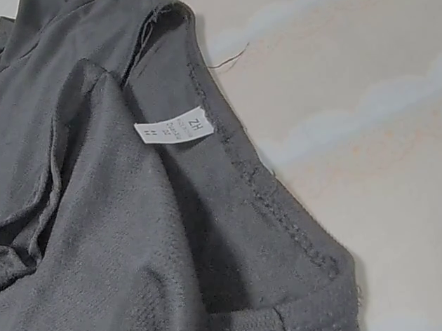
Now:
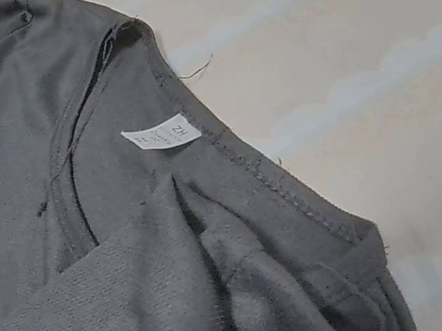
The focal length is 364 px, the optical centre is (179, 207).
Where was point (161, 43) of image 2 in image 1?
[201, 29]
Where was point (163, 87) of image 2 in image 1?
[192, 76]
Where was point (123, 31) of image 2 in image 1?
[164, 14]
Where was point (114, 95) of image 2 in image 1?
[148, 81]
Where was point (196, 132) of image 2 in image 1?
[209, 128]
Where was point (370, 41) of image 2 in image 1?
[421, 39]
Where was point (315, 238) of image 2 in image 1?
[295, 266]
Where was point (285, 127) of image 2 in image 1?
[301, 132]
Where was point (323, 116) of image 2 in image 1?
[345, 124]
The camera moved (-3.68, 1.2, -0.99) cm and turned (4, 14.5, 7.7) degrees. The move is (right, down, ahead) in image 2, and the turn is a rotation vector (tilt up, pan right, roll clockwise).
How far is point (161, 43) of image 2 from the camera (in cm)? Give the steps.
Same point in image 1: (201, 29)
Lens distortion: too large to triangulate
Depth ≈ 19.9 cm
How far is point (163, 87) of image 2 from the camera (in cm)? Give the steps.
Same point in image 1: (192, 76)
Lens distortion: small
Corrected for the turn = (192, 76) rotated by (-4, -14.5, -7.7) degrees = (83, 106)
Shift in x = 83 - 163 = -80 px
Pixels from centre = 83 - 179 = -96 px
Depth = (focal length × move right - pixels from centre × move ahead) / shift = (364 × (-3.68) - (-96) × (-0.99)) / (-80) = (-1339.52 - 95.04) / (-80) = -1434.56 / (-80) = 17.9 cm
